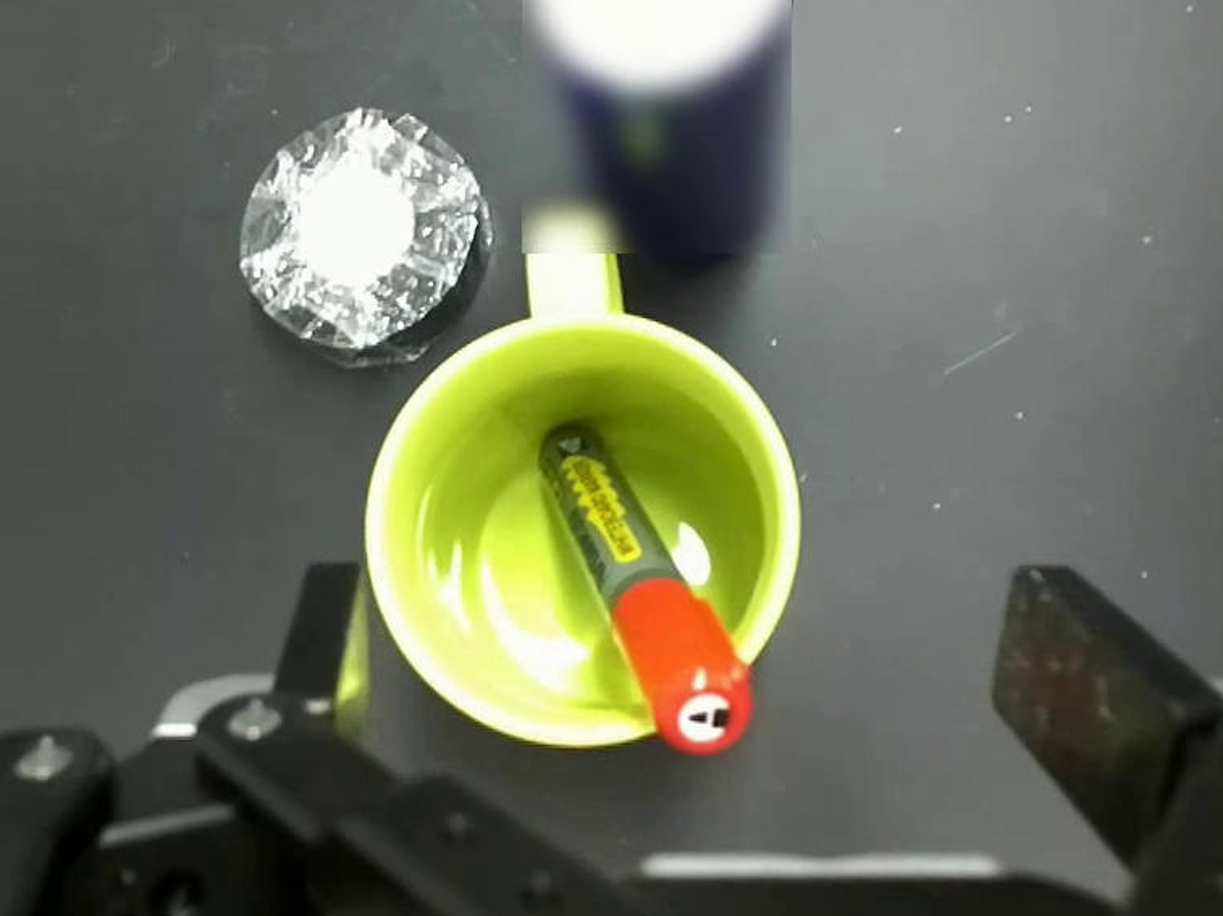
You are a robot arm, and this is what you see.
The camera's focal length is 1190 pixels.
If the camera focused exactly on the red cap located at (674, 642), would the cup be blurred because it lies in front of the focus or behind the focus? Behind the focus
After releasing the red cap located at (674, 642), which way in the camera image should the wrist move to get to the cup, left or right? Left
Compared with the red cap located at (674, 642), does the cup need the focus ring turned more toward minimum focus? No
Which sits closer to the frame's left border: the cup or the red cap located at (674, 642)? The cup
